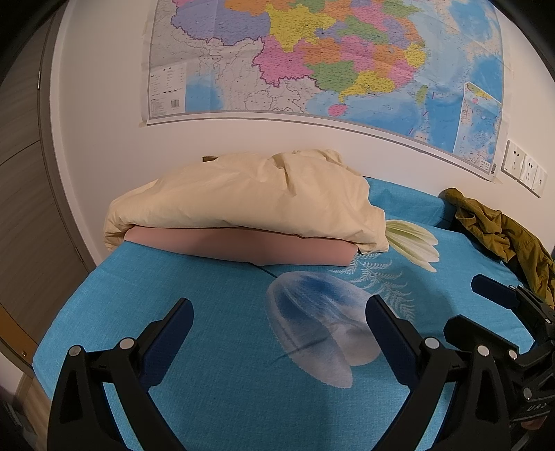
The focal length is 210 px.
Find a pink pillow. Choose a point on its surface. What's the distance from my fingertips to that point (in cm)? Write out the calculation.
Where the fingertips would meet: at (278, 295), depth ~ 13.1 cm
Pink pillow: at (261, 248), depth ~ 24.2 cm
Ahead = object depth - fingertip depth = 24.2 - 13.1 = 11.1 cm
Right of the fingertips ~ -2.0 cm
Down from the fingertips ~ -2.5 cm
Total distance = sqrt(ahead**2 + right**2 + down**2) = sqrt(11.1**2 + (-2.0)**2 + (-2.5)**2) = 11.6 cm
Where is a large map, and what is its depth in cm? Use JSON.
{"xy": [419, 90], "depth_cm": 27.4}
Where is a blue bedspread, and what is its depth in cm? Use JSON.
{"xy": [234, 389], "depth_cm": 13.9}
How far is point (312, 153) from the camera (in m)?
0.38
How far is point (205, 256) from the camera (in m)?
0.25
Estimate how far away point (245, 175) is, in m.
0.28
